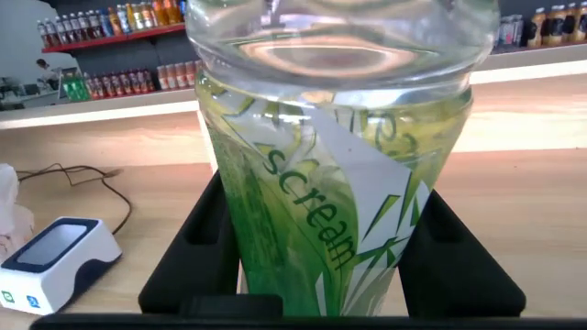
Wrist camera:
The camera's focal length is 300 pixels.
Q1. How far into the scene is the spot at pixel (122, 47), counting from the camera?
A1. Somewhere near 232.2 cm.

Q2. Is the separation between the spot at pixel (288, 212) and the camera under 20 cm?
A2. Yes

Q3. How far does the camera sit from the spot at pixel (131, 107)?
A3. Maybe 61.0 cm.

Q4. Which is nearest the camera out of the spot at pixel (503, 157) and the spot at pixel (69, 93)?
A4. That's the spot at pixel (503, 157).

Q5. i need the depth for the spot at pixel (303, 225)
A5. Around 7.2 cm.

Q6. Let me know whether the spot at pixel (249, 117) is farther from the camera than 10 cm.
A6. No

